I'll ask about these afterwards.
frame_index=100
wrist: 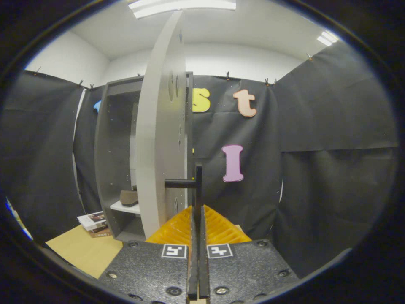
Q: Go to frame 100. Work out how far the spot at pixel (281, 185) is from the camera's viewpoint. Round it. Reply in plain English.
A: About 86 cm from the camera.
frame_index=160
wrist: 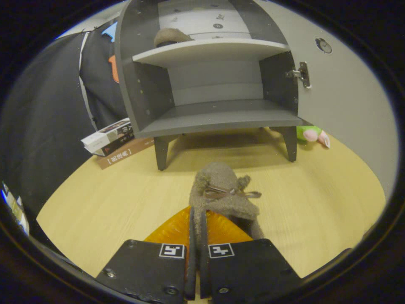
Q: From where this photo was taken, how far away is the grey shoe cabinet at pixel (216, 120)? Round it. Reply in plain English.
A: It's 26 cm away.
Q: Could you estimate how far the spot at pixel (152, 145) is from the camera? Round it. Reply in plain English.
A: About 51 cm.
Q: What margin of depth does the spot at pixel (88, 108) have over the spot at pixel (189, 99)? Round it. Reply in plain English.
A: The gap is 17 cm.
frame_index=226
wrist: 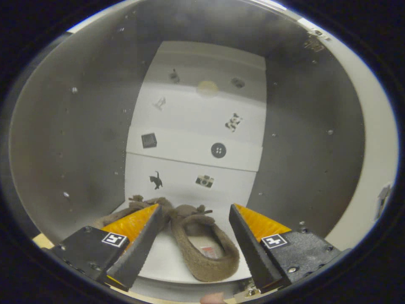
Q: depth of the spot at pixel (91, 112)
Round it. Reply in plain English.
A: About 15 cm.
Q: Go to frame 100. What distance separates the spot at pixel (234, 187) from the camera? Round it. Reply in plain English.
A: The spot at pixel (234, 187) sits about 85 cm away.
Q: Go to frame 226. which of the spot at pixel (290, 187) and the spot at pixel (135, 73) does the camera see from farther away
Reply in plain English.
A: That's the spot at pixel (135, 73).
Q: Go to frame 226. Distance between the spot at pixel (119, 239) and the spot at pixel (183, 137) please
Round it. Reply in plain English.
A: Best guess: 28 cm.
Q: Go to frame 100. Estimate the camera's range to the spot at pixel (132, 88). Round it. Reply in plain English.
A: Somewhere near 45 cm.
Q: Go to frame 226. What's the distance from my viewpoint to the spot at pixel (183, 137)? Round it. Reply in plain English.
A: Somewhere near 32 cm.
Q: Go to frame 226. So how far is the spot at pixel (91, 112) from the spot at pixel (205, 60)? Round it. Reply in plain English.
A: Looks like 35 cm.
